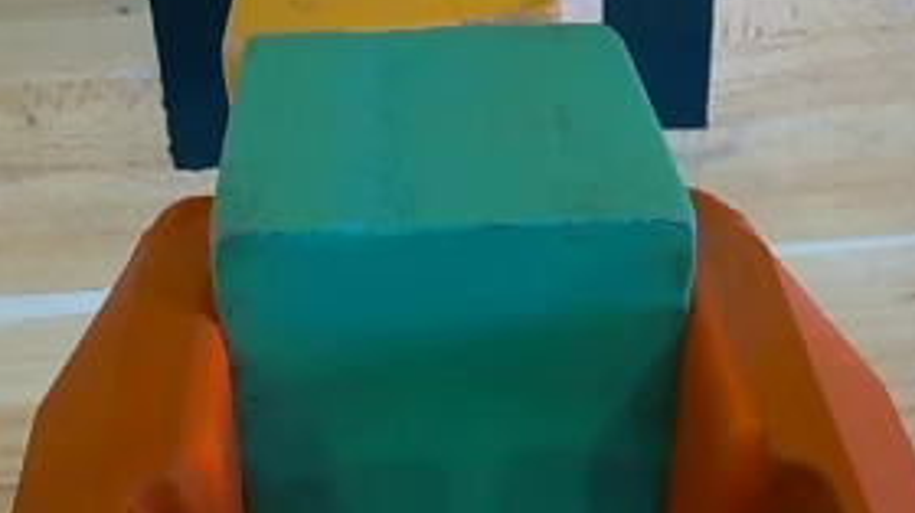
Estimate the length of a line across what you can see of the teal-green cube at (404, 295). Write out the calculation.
Physical size ~ 4.0 cm
Edge pixels: (218, 302), (691, 286)
Size in pixels = sqrt((691 - 218)**2 + (302 - 286)**2) = 473 px
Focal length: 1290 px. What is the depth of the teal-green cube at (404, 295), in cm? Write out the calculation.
Distance from the camera = focal length * physical size / size in pixels = 1290 * 4.0 / 473 = 10.9 cm
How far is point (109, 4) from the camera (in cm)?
23.3
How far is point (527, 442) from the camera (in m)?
0.119
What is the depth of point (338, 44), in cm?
13.2
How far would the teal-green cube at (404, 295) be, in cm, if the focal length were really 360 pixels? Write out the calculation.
Distance from the camera = focal length * physical size / size in pixels = 360 * 4.0 / 473 = 3.0 cm
